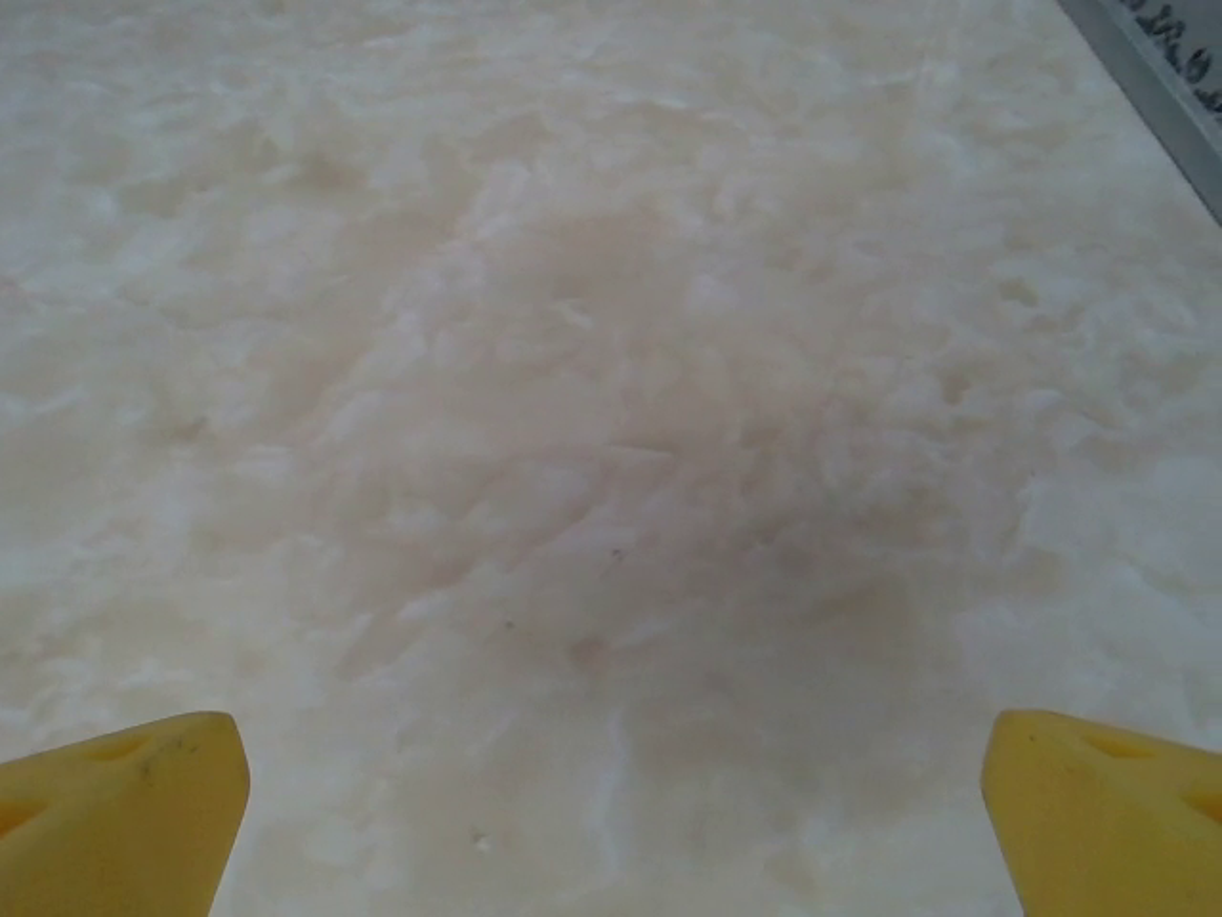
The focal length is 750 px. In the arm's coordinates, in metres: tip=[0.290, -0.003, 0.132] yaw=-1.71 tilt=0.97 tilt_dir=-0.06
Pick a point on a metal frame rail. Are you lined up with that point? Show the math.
Metal frame rail: pixel (1156, 86)
Spot straight below the gripper: (664, 822)
Gap right in the image ≈ 0.226 m
Gap up in the image ≈ 0.287 m
Image right, in the arm's axes = (cos(yaw), sin(yaw)) = (cos(-1.71), sin(-1.71)) = (-0.139, -0.990)
Image up, in the arm's axes = (-sin(yaw), cos(yaw)) = (0.990, -0.139)
Move = gap right * image right + gap up * image up = 0.226 * (-0.139, -0.990) + 0.287 * (0.990, -0.139) = (0.253, -0.264) m
Target = tip + move = (0.290, -0.003) + (0.253, -0.264) = (0.543, -0.267) m
Distance to move = sqrt(0.253^2 + (-0.264)^2) = 0.366 m
Lined up (within 0.02 m)? 0.366 >= 0.02, so no
